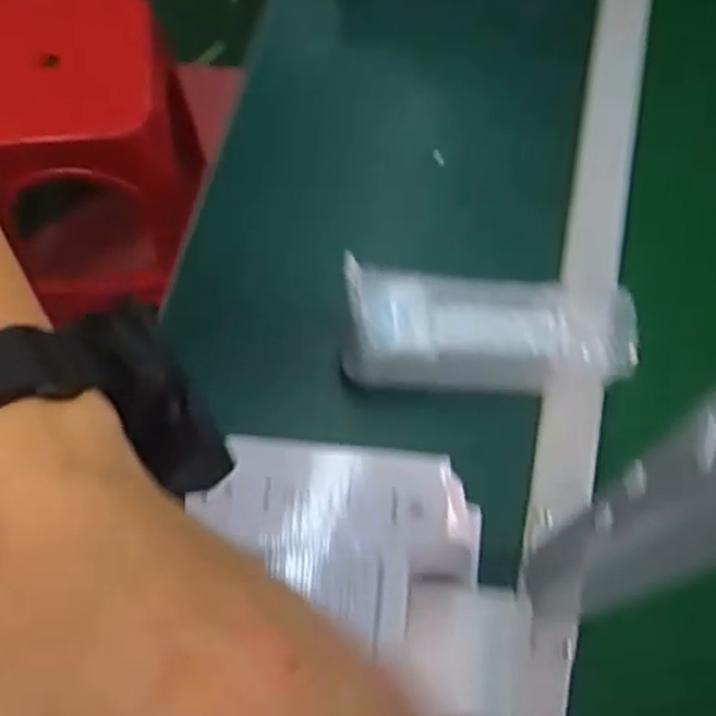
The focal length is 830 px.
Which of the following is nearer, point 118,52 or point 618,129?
point 618,129

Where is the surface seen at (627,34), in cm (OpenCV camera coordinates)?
(24.8, -29.8, 78.4)

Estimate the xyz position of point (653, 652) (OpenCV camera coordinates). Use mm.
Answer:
(248, 248, 701)

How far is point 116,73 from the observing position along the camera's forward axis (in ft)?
3.771

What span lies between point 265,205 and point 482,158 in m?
0.230

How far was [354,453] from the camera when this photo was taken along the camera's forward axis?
52.9 centimetres

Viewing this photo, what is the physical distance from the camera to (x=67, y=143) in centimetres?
111.4

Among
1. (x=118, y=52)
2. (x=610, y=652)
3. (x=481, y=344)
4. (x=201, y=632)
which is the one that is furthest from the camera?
(x=118, y=52)

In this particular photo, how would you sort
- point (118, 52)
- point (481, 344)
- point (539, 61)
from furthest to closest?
point (118, 52), point (539, 61), point (481, 344)

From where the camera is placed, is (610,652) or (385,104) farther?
(385,104)

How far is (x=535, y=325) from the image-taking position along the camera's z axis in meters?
0.580

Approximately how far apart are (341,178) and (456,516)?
0.467 meters

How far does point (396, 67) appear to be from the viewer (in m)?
0.839

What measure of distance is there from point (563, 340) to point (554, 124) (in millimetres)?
337

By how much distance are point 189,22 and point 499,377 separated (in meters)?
1.519

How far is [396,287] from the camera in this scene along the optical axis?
579 mm

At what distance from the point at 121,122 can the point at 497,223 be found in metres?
0.578

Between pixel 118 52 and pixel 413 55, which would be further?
pixel 118 52

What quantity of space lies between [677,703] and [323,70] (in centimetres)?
66.6

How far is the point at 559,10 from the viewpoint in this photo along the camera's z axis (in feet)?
2.590

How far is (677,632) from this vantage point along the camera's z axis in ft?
2.274

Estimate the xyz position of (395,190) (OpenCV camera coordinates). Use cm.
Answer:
(3.8, -17.2, 86.1)

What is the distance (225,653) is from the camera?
0.183 meters
